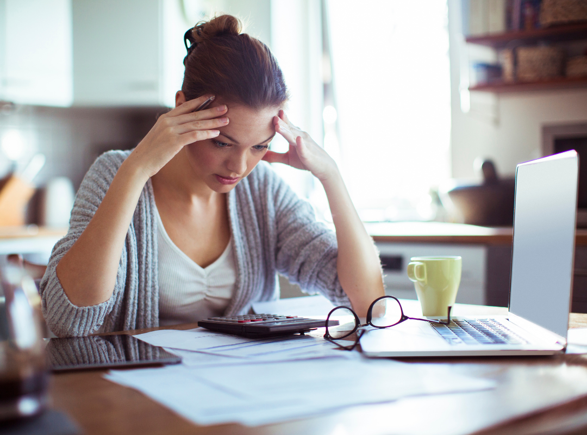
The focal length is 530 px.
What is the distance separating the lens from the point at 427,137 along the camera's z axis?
3107mm

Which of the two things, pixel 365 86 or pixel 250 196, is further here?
pixel 365 86

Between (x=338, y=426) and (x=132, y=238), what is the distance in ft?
2.67

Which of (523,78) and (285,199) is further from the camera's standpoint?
(523,78)

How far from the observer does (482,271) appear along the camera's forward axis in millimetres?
2078

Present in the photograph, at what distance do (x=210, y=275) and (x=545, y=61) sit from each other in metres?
1.98

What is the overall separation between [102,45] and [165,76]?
400mm

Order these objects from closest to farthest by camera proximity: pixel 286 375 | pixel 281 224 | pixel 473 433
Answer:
pixel 473 433
pixel 286 375
pixel 281 224

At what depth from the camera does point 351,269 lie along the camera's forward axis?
1169mm

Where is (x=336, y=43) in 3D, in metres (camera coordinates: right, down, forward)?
(0.29, -1.16, 3.50)

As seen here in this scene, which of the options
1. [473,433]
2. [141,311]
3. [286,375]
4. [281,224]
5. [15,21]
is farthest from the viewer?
[15,21]

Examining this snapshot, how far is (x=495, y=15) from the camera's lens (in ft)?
8.44

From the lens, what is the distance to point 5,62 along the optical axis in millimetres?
2861

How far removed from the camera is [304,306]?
1.23 metres

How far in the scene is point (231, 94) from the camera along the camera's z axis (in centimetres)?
107

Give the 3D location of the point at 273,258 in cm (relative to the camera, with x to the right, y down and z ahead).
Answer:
(-5, 11, 137)

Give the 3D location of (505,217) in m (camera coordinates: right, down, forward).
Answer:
(0.97, 0.00, 2.39)

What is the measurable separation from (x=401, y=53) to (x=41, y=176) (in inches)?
92.4

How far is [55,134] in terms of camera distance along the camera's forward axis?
130 inches

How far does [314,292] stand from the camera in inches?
51.9

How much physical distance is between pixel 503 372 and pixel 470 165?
7.87ft

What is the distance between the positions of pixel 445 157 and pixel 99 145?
87.1 inches

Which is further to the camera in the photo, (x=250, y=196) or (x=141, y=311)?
(x=250, y=196)
